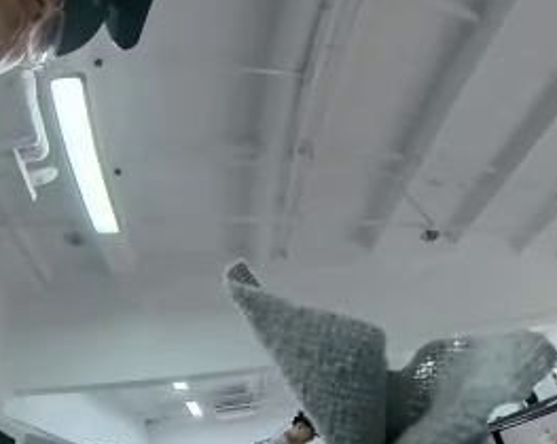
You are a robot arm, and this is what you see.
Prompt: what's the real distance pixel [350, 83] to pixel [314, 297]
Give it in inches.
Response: Straight line: 85.8 inches.

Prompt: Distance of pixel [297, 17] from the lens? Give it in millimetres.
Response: 1932 millimetres, roughly.

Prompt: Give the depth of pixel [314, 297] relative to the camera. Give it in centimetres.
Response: 346.2 centimetres, roughly.

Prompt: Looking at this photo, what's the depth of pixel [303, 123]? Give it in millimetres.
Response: 2383 millimetres.

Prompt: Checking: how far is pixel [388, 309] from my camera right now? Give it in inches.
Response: Somewhere near 135.8 inches.

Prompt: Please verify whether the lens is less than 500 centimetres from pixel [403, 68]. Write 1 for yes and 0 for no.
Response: 1

